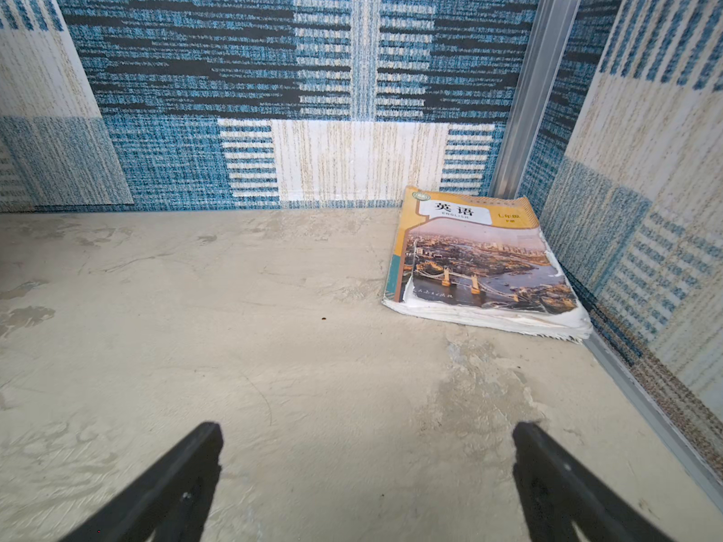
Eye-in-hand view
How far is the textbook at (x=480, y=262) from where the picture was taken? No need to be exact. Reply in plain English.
From the viewpoint of this photo, the textbook at (x=480, y=262) is 34 centimeters away.
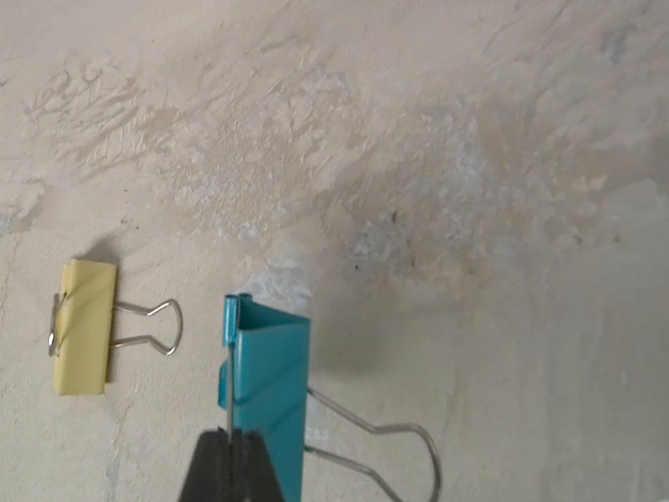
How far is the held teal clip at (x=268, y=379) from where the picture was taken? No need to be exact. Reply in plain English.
From the viewpoint of this photo, the held teal clip at (x=268, y=379) is 14 centimeters away.
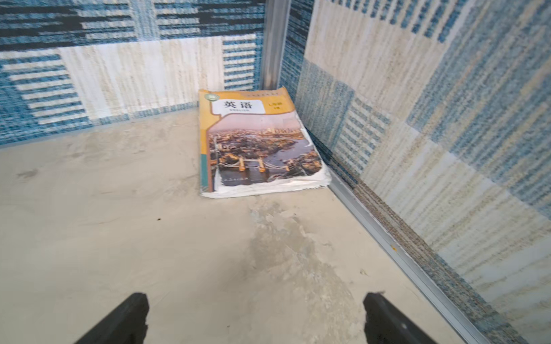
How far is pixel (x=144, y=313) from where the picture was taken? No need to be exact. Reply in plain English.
From the viewpoint of this photo, pixel (x=144, y=313) is 9 centimeters away.
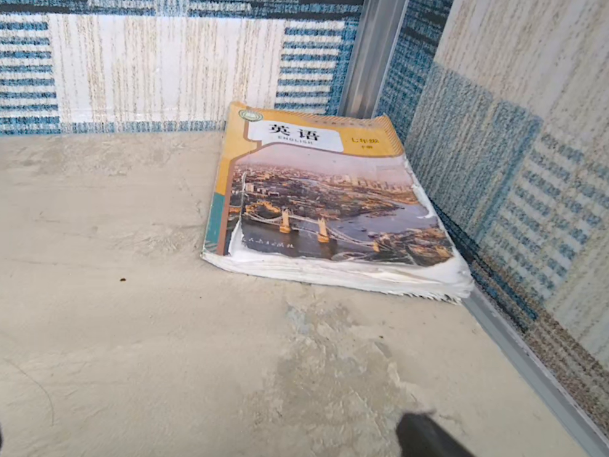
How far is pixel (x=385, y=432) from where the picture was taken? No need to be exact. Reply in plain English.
From the viewpoint of this photo, pixel (x=385, y=432) is 24 centimeters away.
